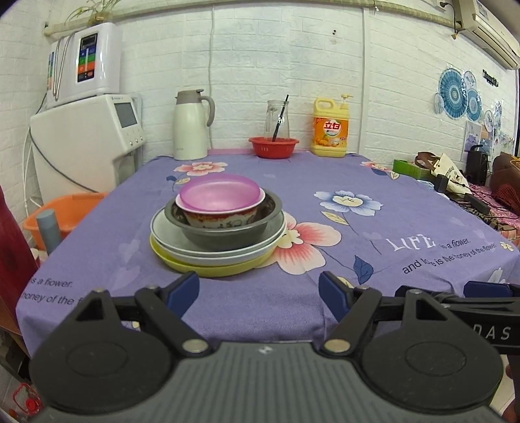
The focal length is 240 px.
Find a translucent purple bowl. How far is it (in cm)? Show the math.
Position in the image: (210, 193)
Opposite edges: (178, 195), (262, 192)
Size in the image = √((262 - 178)² + (195 - 192)²) = 84 px
True size ≈ 10.4 cm
Depth = focal length · true size / size in the image = 240 · 10.4 / 84 = 29.7 cm
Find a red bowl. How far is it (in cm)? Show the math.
Position in the image: (282, 149)
Opposite edges: (253, 147), (294, 149)
Size in the image = √((294 - 253)² + (149 - 147)²) = 41 px
True size ≈ 14.3 cm
Depth = focal length · true size / size in the image = 240 · 14.3 / 41 = 83.7 cm
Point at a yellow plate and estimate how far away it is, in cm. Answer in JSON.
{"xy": [233, 269], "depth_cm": 25.0}
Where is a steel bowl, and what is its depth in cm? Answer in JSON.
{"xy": [226, 238], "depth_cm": 24.8}
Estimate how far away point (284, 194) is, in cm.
49.8
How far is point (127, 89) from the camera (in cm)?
76.7
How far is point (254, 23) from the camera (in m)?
0.747
